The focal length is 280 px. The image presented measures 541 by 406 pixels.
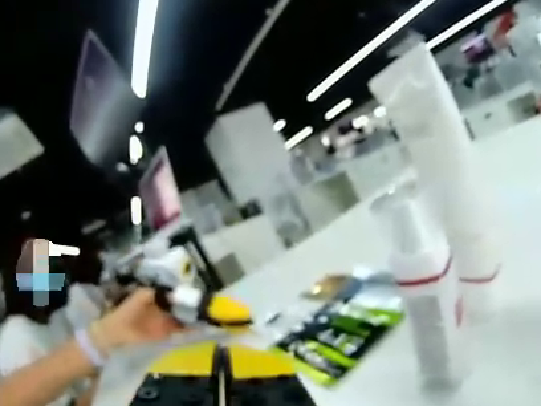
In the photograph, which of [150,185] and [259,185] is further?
[259,185]

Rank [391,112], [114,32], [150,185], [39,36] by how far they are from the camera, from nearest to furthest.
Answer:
[391,112]
[150,185]
[39,36]
[114,32]

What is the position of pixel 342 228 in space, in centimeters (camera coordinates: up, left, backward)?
(-5.8, -17.0, -64.6)

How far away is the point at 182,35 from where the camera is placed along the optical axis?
2586 millimetres

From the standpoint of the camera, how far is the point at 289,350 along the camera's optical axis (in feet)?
0.829

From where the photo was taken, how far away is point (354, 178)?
2995mm

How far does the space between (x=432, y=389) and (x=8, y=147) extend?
3.209 m

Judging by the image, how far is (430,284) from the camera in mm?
110

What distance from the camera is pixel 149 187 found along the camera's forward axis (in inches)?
38.75

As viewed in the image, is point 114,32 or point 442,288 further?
point 114,32

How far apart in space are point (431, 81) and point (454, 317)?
128mm

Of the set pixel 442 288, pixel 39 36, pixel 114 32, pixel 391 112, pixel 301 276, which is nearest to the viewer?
pixel 442 288

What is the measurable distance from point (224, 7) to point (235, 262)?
2.574 metres

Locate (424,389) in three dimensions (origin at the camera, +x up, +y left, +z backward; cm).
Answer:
(-11.2, -10.4, -13.0)

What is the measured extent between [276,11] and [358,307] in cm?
321.5

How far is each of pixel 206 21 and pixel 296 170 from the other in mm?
2686

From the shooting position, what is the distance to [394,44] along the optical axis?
4.190 metres

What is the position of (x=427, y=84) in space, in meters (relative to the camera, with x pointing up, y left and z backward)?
(0.071, -0.096, -0.139)

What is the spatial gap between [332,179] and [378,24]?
2.873m

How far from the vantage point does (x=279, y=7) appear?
8.339 feet

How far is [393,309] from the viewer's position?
236 mm

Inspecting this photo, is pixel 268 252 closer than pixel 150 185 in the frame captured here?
No

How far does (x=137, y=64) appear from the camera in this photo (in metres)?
2.192
